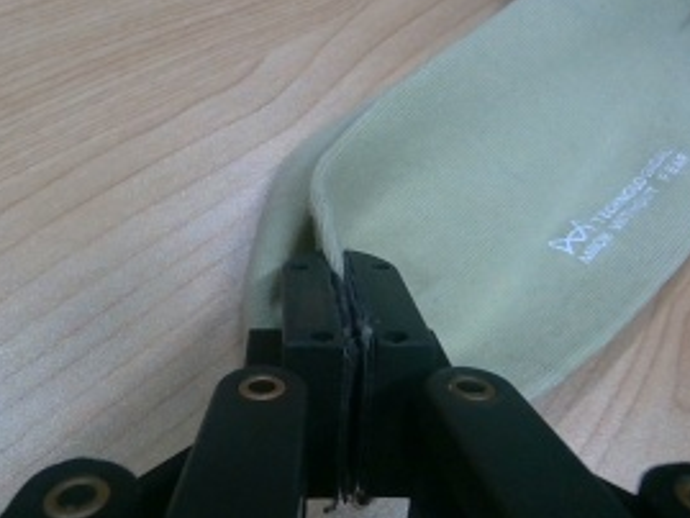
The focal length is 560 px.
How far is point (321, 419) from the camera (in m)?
0.08
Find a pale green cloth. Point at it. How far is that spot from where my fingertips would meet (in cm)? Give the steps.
Where the fingertips would meet: at (329, 319), depth: about 11.4 cm
Pale green cloth: at (537, 173), depth: about 13.4 cm
Forward = object depth - fingertip depth = 13.4 - 11.4 = 2.0 cm
Right of the fingertips: about 5.2 cm
Down from the fingertips: about -3.4 cm
Distance = sqrt(forward^2 + right^2 + down^2) = sqrt(2.0^2 + 5.2^2 + (-3.4)^2) = 6.5 cm
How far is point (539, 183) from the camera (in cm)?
13.2
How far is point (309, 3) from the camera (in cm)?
16.2
